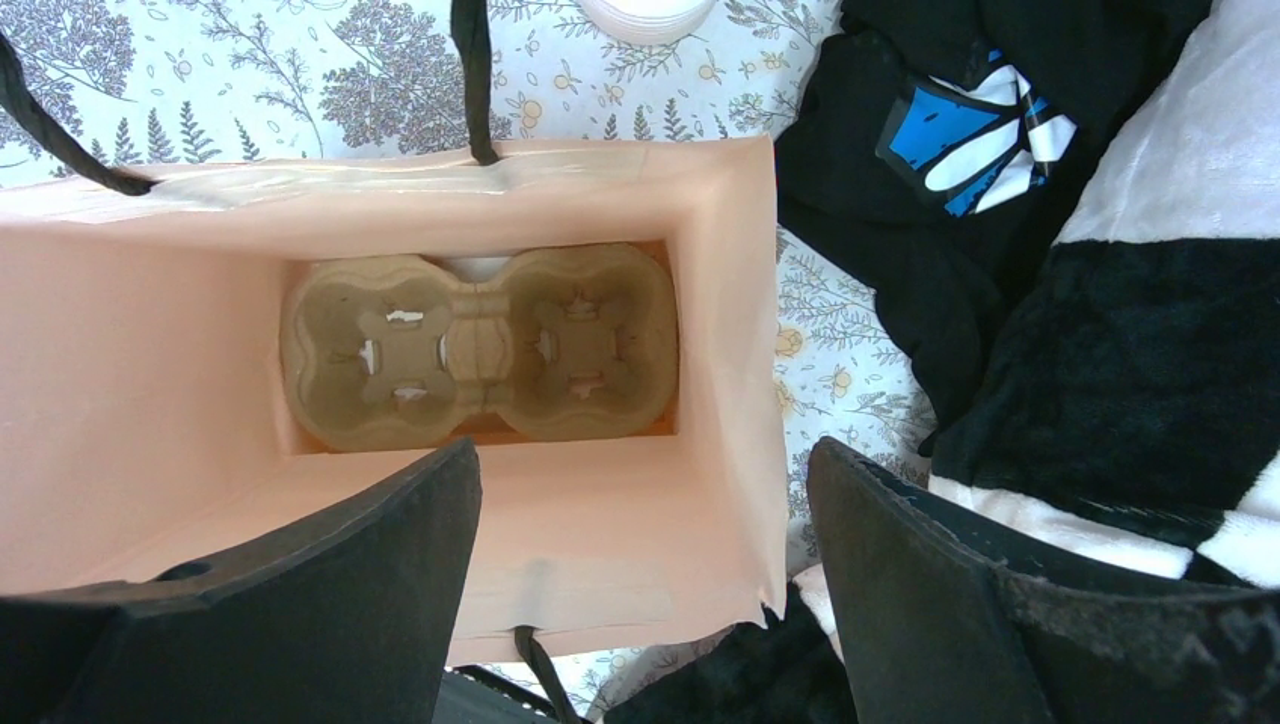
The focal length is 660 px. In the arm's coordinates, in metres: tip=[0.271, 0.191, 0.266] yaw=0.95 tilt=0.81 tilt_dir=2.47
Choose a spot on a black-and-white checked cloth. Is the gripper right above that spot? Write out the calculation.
Black-and-white checked cloth: at (1179, 151)
Where the gripper would land: (624, 372)
Error right in the picture ≈ 0.270 m
Error up in the picture ≈ 0.112 m
Picture right, in the arm's axes = (cos(yaw), sin(yaw)) = (cos(0.95), sin(0.95)) = (0.582, 0.813)
Picture up, in the arm's axes = (-sin(yaw), cos(yaw)) = (-0.813, 0.582)
Move = error right × picture right + error up × picture up = 0.270 × (0.582, 0.813) + 0.112 × (-0.813, 0.582) = (0.066, 0.285) m
Target = tip + move = (0.271, 0.191) + (0.066, 0.285) = (0.337, 0.476) m
Distance to move = √(0.066² + 0.285²) = 0.293 m
Lined up (within 0.02 m)? 0.293 ≥ 0.02, so no
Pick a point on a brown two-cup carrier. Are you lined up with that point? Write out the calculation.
Brown two-cup carrier: at (474, 355)
Where the gripper would land: (624, 372)
Error right in the picture ≈ -0.082 m
Error up in the picture ≈ 0.013 m
Picture right, in the arm's axes = (cos(yaw), sin(yaw)) = (cos(0.95), sin(0.95)) = (0.582, 0.813)
Picture up, in the arm's axes = (-sin(yaw), cos(yaw)) = (-0.813, 0.582)
Move = error right × picture right + error up × picture up = -0.082 × (0.582, 0.813) + 0.013 × (-0.813, 0.582) = (-0.058, -0.059) m
Target = tip + move = (0.271, 0.191) + (-0.058, -0.059) = (0.213, 0.132) m
Distance to move = √((-0.058)² + (-0.059)²) = 0.083 m
Lined up (within 0.02 m)? 0.083 ≥ 0.02, so no
